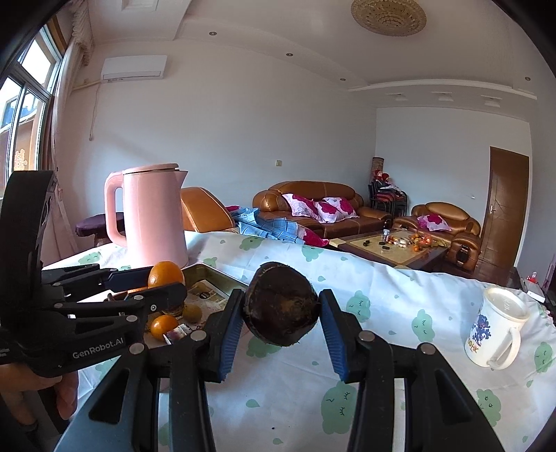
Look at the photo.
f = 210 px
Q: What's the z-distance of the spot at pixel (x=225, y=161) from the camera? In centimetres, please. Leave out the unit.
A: 249
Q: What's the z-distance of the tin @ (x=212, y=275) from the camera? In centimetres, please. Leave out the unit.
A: 36
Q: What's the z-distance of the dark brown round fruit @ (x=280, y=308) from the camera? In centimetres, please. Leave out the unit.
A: 10
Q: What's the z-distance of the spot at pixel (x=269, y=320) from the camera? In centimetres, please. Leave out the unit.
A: 10
